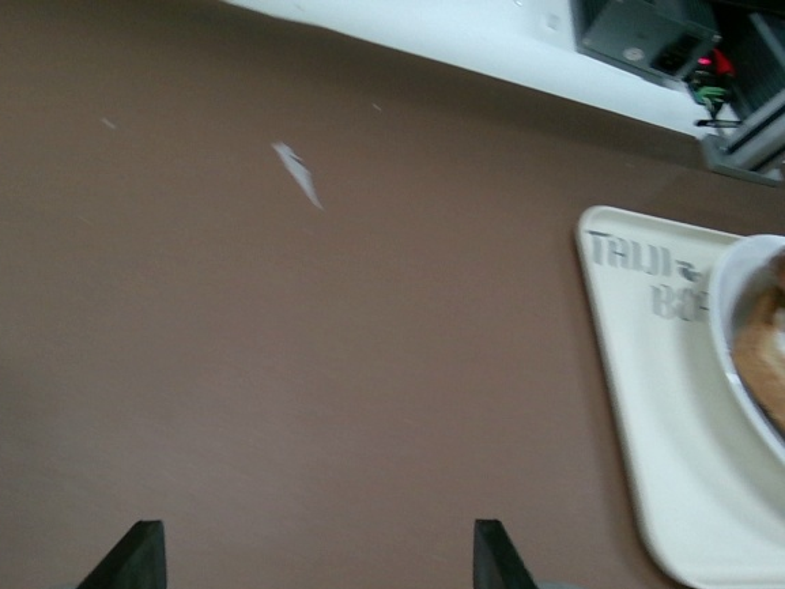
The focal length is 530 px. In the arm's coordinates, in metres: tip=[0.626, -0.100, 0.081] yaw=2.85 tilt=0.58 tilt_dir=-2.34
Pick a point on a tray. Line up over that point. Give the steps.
Tray: at (656, 408)
Going straight down, the gripper lands at: (277, 544)
Offset right in the image ≈ 0.241 m
Offset up in the image ≈ 0.080 m
Image right, in the arm's axes = (cos(yaw), sin(yaw)) = (cos(2.85), sin(2.85)) = (-0.958, 0.287)
Image up, in the arm's axes = (-sin(yaw), cos(yaw)) = (-0.287, -0.958)
Move = offset right * image right + offset up * image up = 0.241 * (-0.958, 0.287) + 0.080 * (-0.287, -0.958) = (-0.254, -0.007) m
Target = tip + move = (0.626, -0.100) + (-0.254, -0.007) = (0.372, -0.107) m
Length of the move = sqrt((-0.254)^2 + (-0.007)^2) = 0.254 m
Lined up already (within 0.02 m)? 0.254 >= 0.02, so no
